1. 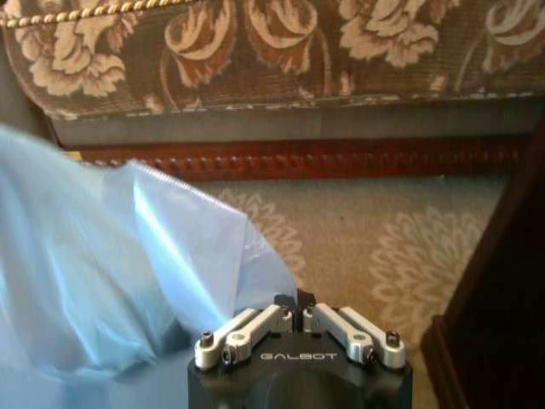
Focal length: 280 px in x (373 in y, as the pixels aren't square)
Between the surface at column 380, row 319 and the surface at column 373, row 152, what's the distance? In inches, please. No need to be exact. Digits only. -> 12
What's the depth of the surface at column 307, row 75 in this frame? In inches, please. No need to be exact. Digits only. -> 21
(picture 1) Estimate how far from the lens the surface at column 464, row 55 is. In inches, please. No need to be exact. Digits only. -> 21
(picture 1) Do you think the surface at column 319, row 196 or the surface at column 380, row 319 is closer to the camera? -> surface at column 380, row 319
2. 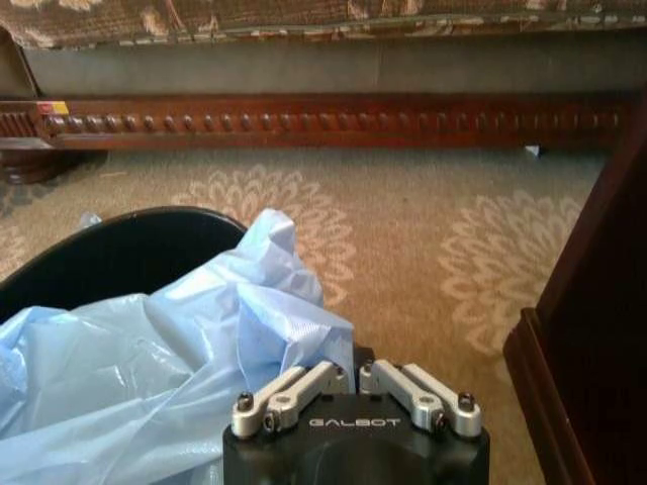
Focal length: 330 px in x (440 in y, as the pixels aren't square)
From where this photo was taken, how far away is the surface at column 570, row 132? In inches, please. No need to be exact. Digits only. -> 26
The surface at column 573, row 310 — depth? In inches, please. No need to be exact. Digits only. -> 15
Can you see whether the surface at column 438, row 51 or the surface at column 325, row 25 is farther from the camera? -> surface at column 438, row 51
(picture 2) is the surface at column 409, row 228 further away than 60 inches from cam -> no
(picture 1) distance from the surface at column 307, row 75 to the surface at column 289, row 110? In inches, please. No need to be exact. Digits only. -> 5
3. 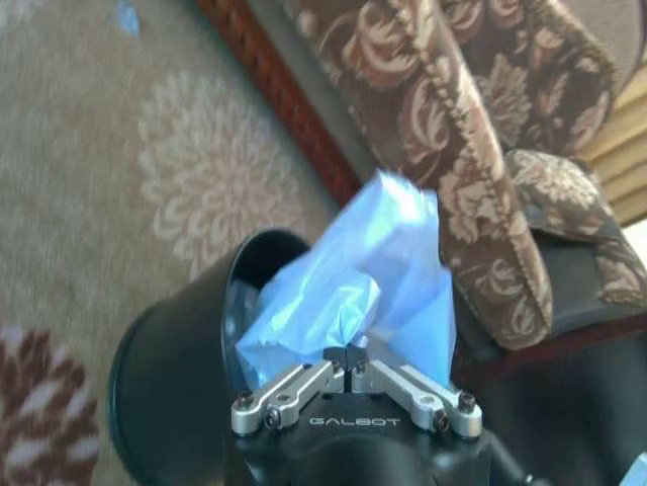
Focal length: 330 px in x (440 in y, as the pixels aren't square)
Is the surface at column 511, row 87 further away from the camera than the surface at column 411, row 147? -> yes
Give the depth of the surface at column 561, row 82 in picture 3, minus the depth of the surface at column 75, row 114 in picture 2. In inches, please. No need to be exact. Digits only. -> 24
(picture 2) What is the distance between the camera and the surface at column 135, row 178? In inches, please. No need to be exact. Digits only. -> 30
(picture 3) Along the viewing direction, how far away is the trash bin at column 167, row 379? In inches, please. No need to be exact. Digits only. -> 15
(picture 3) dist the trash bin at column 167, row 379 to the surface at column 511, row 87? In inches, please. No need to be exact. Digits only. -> 52
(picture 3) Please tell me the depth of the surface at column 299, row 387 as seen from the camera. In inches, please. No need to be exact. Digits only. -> 6
